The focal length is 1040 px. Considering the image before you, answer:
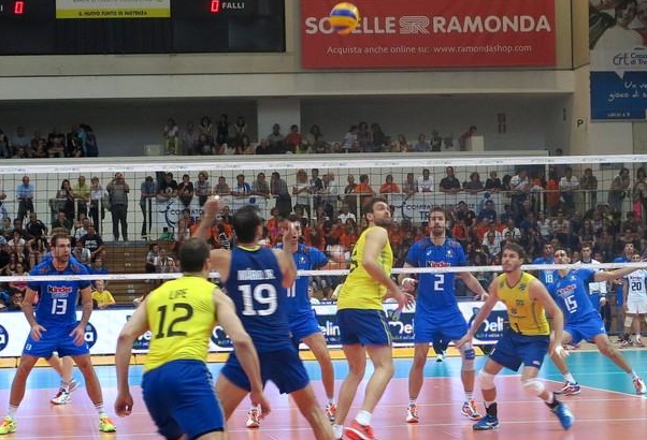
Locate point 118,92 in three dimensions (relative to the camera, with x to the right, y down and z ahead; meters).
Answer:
(-5.68, -3.53, 28.81)

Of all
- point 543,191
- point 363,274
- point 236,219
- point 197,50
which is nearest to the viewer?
point 236,219

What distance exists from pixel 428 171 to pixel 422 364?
620 inches

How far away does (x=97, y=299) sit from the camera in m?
19.1

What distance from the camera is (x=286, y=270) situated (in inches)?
281

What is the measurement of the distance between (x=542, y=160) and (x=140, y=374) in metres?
7.11

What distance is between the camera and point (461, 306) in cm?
1924

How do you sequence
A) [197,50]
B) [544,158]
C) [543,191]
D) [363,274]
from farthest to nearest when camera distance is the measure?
[197,50], [543,191], [544,158], [363,274]

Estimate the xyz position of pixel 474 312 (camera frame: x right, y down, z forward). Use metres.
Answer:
(2.78, 1.71, 19.16)

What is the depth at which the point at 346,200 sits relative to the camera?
22.7 meters

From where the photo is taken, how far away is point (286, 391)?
23.5 ft

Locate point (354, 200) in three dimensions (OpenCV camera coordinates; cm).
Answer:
(68, -44, 2312)

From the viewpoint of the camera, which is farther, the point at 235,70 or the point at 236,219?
the point at 235,70

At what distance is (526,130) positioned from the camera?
32591 mm

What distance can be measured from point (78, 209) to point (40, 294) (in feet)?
41.5

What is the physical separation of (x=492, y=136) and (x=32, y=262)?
16.5m

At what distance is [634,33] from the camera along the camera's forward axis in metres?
29.2

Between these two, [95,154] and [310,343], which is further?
[95,154]

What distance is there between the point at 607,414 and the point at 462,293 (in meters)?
9.32

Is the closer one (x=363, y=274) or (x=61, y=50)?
(x=363, y=274)

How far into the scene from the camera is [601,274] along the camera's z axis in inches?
514

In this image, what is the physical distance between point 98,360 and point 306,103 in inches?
592

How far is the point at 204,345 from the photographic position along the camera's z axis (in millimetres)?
5845
